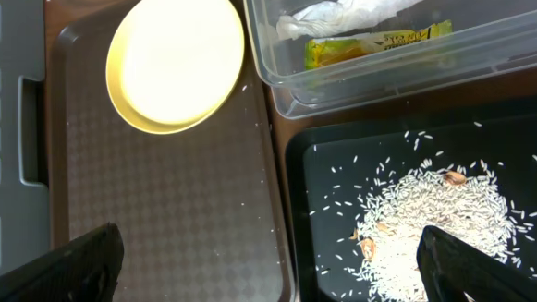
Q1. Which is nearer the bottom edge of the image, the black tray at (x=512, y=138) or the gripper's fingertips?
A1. the gripper's fingertips

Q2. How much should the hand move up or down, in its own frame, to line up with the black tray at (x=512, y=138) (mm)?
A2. 32 mm down

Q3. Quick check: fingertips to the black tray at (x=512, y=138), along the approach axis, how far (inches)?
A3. 6.4 in

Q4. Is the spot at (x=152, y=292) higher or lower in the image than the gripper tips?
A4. lower

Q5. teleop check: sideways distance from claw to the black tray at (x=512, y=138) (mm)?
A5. 210 mm to the right

